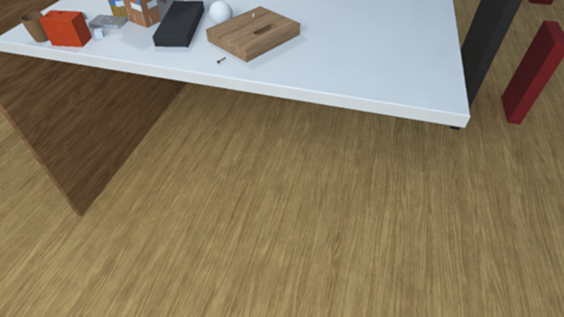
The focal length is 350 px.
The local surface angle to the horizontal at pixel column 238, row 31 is 0°.
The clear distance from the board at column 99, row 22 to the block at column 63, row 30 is 4.8cm.
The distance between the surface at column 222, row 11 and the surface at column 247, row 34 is 10.9cm.
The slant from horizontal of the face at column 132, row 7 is 90°.
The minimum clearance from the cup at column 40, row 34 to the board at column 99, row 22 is 8.6cm.
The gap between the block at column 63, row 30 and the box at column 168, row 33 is 16.1cm.
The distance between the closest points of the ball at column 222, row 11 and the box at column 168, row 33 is 3.2cm.
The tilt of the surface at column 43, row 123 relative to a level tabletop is 90°.
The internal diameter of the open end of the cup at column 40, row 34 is 4.3cm.
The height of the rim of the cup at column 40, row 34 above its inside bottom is 4.9cm.
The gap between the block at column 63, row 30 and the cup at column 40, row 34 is 1.5cm.
